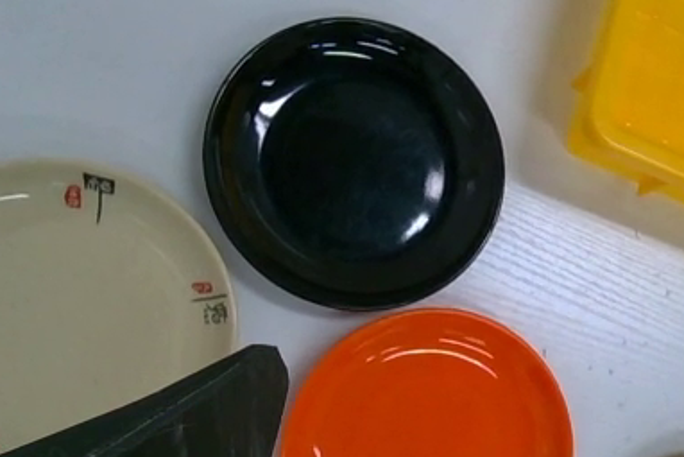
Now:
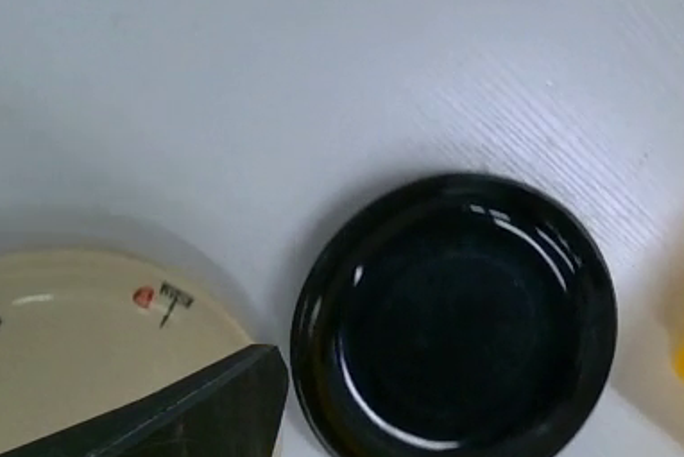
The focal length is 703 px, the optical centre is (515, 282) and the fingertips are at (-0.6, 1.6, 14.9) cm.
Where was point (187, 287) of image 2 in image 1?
[105, 172]
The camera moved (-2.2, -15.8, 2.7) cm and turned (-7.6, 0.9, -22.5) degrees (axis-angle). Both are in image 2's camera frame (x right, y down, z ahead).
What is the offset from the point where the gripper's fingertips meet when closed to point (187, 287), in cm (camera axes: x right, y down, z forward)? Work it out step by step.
Same point in image 1: (105, 172)
Lens distortion: small
With the camera's turn undone = (105, 172) rotated by (7.6, -0.9, 22.5) degrees = (167, -87)
Parallax in y = -87 - 287 = -374 px
Pixels from centre = -87 - 282 = -369 px
Depth = (focal length * move down - pixels from centre * move ahead) / parallax = (703 * (-15.8) - (-369) * 2.7) / (-374) = (-11107.4 - (-996.3)) / (-374) = -10111.1 / (-374) = 27.0 cm
Right of the camera = (x - centre x) * depth / focal length = (187 - 515) * 27.0 / 703 = -12.6 cm
Down from the camera = (y - centre y) * depth / focal length = (287 - 282) * 27.0 / 703 = 0.2 cm
From the fingertips = (right, down, depth) - fingertips = (-12.6, 0.2, 27.0) - (-0.6, 1.6, 14.9) = (-12.0, -1.4, 12.1) cm
Is that point where the fingertips would close? no
